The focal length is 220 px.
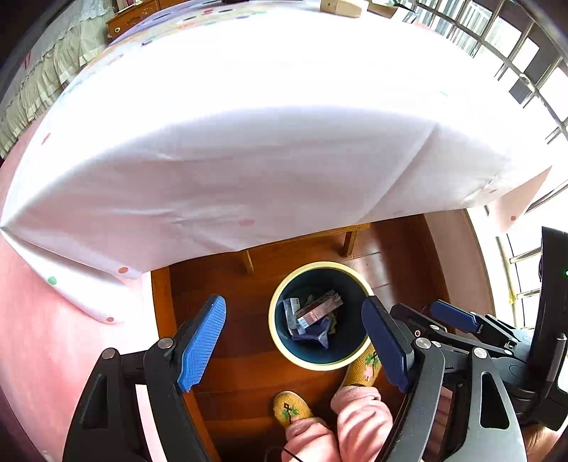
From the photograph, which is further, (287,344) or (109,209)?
(287,344)

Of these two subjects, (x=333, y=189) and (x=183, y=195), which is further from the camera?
(x=333, y=189)

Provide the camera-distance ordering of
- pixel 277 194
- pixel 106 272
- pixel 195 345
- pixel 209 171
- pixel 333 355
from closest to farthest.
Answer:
pixel 195 345 → pixel 209 171 → pixel 277 194 → pixel 106 272 → pixel 333 355

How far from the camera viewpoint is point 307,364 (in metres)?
0.42

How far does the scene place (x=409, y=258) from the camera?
784mm

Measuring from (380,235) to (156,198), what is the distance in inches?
31.97

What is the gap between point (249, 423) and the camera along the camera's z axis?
0.56 meters

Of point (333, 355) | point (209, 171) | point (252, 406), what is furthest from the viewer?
point (252, 406)

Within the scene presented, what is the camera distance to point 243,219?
0.17 meters

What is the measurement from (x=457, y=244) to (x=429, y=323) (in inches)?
25.74

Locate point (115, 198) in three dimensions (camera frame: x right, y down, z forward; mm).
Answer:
(-110, -28, 100)

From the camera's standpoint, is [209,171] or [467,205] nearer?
[209,171]

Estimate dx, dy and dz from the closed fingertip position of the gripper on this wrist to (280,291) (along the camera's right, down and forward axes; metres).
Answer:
(-0.027, 0.071, 0.339)

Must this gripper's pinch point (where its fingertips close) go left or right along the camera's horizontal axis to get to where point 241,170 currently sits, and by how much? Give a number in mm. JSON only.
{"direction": "left", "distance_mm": 27}

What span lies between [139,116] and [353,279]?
512mm

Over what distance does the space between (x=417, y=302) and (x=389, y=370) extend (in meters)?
0.81

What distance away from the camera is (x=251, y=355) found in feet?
2.15

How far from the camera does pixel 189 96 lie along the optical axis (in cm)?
7.7

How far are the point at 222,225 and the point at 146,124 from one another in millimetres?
102

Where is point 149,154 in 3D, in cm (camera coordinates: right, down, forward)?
(-6.8, -4.2, 8.0)

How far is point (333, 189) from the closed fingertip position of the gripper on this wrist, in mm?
80

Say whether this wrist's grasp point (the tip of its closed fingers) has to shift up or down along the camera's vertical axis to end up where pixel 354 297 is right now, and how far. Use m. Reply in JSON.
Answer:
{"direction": "down", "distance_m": 0.110}

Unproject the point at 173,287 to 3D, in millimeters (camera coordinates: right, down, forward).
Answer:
(-430, 160, 692)

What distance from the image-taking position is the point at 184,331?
0.259 ft

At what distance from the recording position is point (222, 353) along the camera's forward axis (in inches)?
25.45

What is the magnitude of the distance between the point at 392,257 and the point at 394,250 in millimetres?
35

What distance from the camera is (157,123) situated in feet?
0.24
